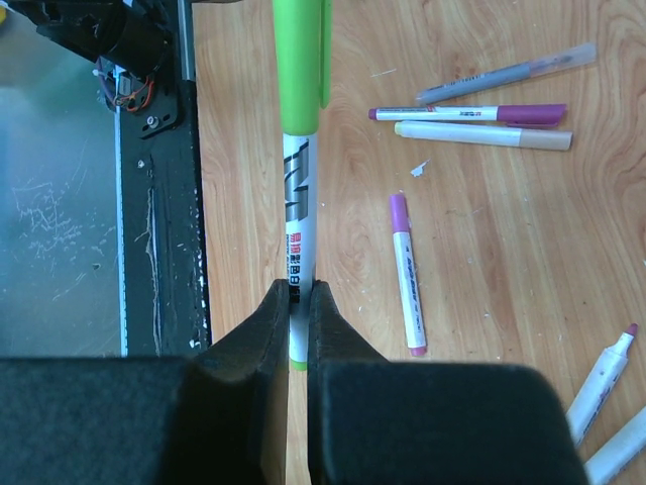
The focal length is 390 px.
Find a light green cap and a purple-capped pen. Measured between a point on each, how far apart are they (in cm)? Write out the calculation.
Light green cap: at (301, 20), depth ≈ 9.4 cm
Purple-capped pen: at (515, 115), depth ≈ 27.3 cm
Gap across the image ≈ 14.5 cm
Depth gap = 27.3 - 9.4 = 17.9 cm
Total distance = √(gap across the image² + depth gap²) = √(14.5² + 17.9²) = 23.0 cm
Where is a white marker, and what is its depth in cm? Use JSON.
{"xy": [607, 371], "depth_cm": 23.2}
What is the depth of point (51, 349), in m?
0.507
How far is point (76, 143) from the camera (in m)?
0.540
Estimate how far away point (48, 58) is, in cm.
60.7
